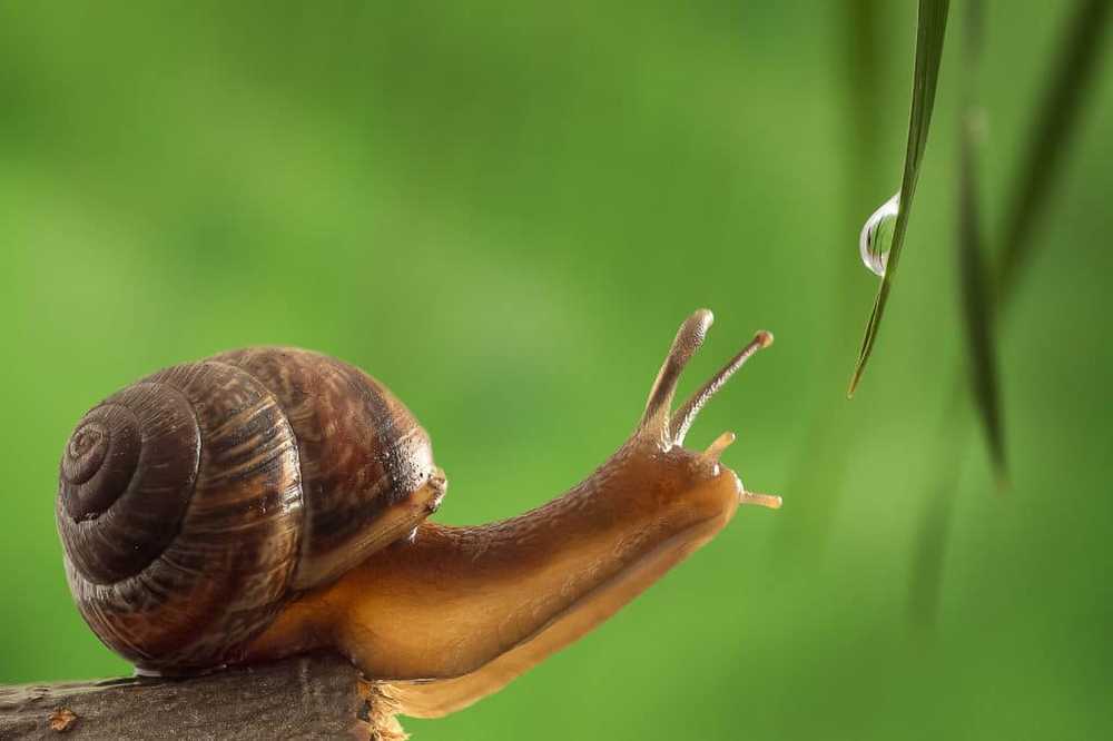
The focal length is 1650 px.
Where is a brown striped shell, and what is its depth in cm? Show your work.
Location: (227, 497)
Endpoints: (70, 588), (397, 401)
Size in pixels = √((397 - 70)² + (588 - 401)²) = 377 px
Physical size ≈ 2.0 cm
Distance = focal length × physical size / size in pixels = 1650 × 2.0 / 377 = 8.8 cm
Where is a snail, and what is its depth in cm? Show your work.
Location: (351, 526)
Endpoints: (61, 521), (779, 504)
Size in pixels = √((779 - 61)² + (521 - 504)²) = 718 px
Physical size ≈ 4.0 cm
Distance = focal length × physical size / size in pixels = 1650 × 4.0 / 718 = 9.2 cm
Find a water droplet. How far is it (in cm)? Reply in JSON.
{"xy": [878, 235], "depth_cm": 7.6}
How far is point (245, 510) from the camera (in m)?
0.089
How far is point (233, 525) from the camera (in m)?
0.088
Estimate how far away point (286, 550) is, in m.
0.090
